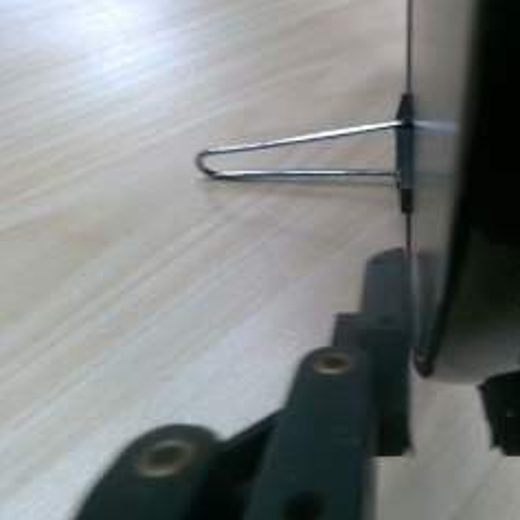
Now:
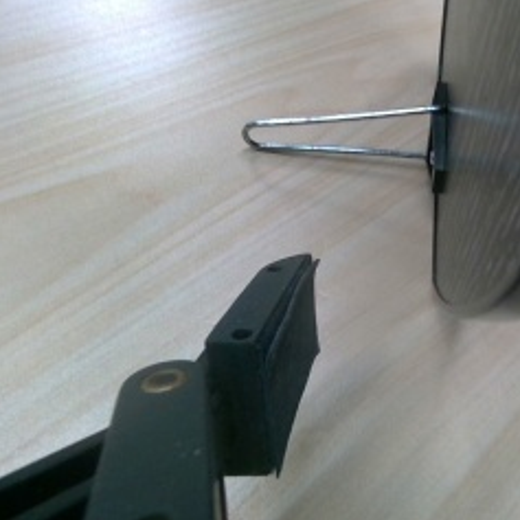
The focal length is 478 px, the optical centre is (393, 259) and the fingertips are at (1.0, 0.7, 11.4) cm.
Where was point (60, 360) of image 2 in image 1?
out of view
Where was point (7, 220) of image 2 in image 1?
out of view
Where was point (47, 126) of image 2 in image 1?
out of view
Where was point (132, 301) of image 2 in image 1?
[78, 356]
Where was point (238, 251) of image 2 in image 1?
[193, 292]
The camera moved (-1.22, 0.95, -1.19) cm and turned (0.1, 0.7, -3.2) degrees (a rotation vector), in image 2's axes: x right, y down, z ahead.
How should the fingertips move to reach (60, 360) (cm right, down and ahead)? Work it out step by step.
In image 1: out of view, so can't triangulate
Depth ≈ 12.8 cm
Right of the camera = (x − centre x) × depth ÷ focal length = (60 − 393) × 12.8 ÷ 478 = -8.9 cm
Down from the camera = (y − centre y) × depth ÷ focal length = (360 − 259) × 12.8 ÷ 478 = 2.7 cm
Offset = (right, down, depth) − fingertips = (-8.9, 2.7, 12.8) − (1.0, 0.7, 11.4) = (-9.9, 2.0, 1.4) cm
Would the fingertips close on that exact spot? no
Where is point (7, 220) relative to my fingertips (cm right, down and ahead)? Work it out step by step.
In image 1: out of view, so can't triangulate
Depth ≈ 14.4 cm
Right of the camera ≈ -11.8 cm
Down from the camera ≈ -1.2 cm
Offset = (right, down, depth) − fingertips = (-11.8, -1.2, 14.4) − (1.0, 0.7, 11.4) = (-12.8, -1.9, 3.0) cm
Would the fingertips close on that exact spot? no
